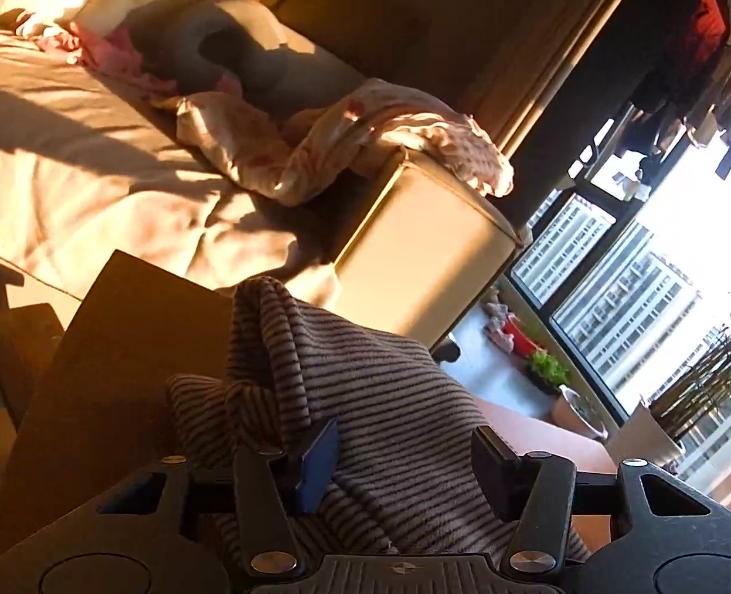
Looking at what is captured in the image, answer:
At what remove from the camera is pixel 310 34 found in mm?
1078

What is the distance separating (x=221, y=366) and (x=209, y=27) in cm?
95.9

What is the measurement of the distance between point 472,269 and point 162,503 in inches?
24.96

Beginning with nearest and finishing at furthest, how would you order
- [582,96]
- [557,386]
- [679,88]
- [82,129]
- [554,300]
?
[82,129]
[582,96]
[679,88]
[557,386]
[554,300]

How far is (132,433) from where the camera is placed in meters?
0.167

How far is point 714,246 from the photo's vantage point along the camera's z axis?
196.6 centimetres

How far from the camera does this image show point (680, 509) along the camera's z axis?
0.067 m

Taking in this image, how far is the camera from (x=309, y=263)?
24.50 inches

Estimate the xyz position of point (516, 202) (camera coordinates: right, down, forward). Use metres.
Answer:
(0.433, -0.283, 1.207)

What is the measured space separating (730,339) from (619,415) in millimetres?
849

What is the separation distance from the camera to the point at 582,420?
193.8 centimetres

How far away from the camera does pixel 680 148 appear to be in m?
2.286

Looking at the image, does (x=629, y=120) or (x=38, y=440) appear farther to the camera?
(x=629, y=120)

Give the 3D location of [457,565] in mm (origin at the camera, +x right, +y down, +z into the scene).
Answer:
(14, 41, 58)

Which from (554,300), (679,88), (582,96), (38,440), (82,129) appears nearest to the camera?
(38,440)

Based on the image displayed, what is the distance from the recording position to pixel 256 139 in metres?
0.698

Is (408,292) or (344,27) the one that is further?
(344,27)

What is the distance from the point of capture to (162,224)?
1.752ft

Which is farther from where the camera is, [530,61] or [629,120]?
[629,120]

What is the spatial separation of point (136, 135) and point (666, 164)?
10.030ft

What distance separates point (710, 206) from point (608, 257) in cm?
84.3

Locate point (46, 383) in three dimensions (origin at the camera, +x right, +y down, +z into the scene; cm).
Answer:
(-14.4, 3.5, 15.4)

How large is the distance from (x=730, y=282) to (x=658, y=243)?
60.6 centimetres
